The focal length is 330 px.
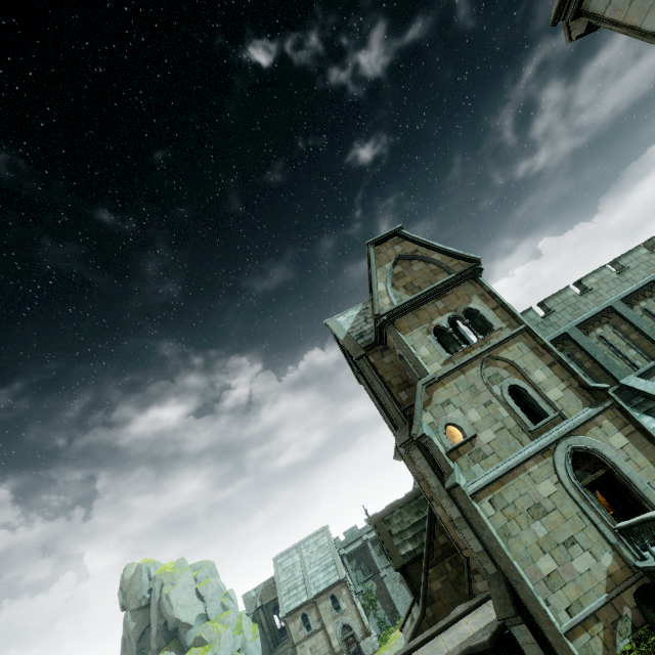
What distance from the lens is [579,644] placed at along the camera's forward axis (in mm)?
10516

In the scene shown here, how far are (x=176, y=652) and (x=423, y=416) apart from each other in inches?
1893

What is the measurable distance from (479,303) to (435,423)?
22.5 feet

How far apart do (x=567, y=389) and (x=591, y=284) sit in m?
8.69

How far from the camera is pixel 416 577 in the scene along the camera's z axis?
20.6m

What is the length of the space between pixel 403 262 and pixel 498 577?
15272 mm

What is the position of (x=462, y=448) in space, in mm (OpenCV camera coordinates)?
(5734, 5167, 13953)

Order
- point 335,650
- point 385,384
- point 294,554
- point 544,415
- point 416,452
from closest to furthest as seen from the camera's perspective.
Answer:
point 544,415 → point 416,452 → point 385,384 → point 335,650 → point 294,554

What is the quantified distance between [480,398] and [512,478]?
335cm

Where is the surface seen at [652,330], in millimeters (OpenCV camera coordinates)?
(17348, 137, 17484)

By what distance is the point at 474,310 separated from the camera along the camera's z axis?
56.0ft

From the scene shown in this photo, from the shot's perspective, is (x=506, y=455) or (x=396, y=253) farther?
(x=396, y=253)

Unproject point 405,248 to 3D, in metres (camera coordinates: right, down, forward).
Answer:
(4.59, -4.65, 19.22)

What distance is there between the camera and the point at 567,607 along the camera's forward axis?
11.0 m

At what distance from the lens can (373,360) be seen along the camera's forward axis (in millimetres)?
19031

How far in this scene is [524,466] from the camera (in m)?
13.1

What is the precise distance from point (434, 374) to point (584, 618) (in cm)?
933

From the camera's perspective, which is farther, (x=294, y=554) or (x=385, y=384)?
(x=294, y=554)

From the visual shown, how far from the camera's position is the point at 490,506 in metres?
12.6

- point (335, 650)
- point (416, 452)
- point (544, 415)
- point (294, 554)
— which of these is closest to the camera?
point (544, 415)

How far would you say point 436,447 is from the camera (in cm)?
1398

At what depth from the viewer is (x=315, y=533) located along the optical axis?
46.2 meters

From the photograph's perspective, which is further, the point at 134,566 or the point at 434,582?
the point at 134,566
